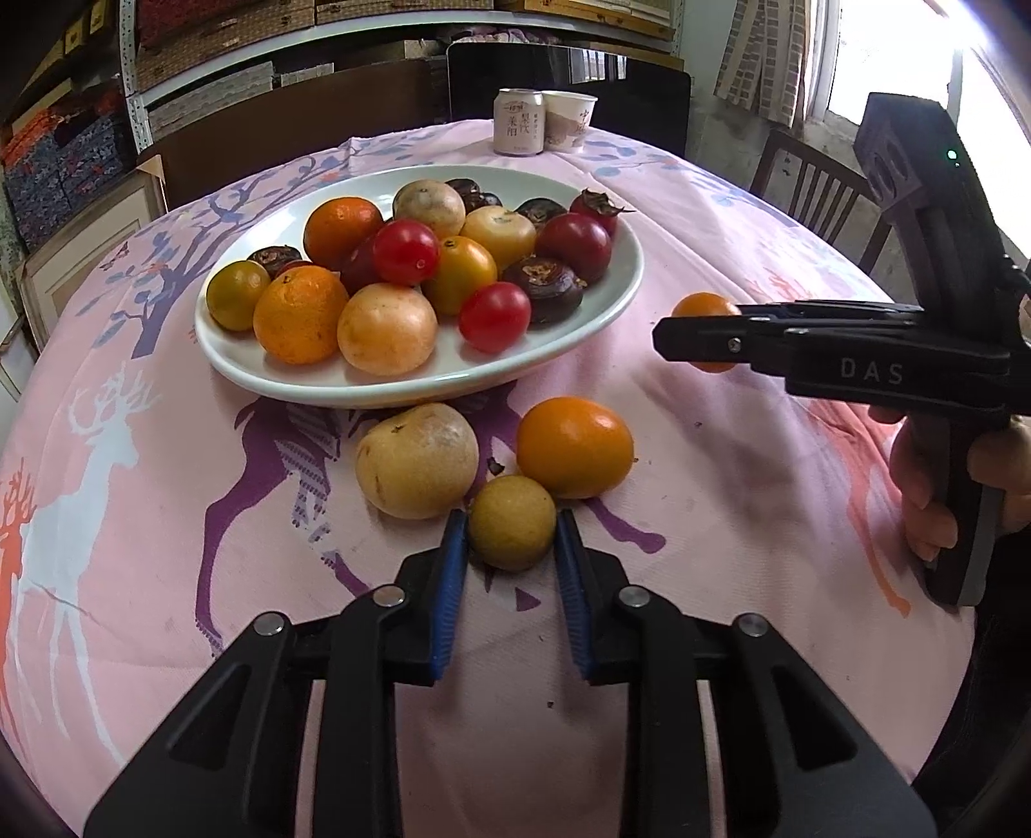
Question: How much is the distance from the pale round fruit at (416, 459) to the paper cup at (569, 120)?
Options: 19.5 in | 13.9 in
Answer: 19.5 in

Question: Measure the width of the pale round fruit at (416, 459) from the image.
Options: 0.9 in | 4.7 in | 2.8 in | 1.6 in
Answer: 1.6 in

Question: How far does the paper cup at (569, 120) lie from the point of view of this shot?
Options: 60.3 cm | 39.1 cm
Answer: 39.1 cm

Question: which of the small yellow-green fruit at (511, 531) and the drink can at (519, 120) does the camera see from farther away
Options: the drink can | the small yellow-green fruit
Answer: the drink can

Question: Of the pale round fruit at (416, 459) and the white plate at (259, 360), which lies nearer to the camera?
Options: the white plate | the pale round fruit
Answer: the pale round fruit

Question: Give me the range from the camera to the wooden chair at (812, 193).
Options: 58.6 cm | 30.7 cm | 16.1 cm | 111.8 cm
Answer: 58.6 cm

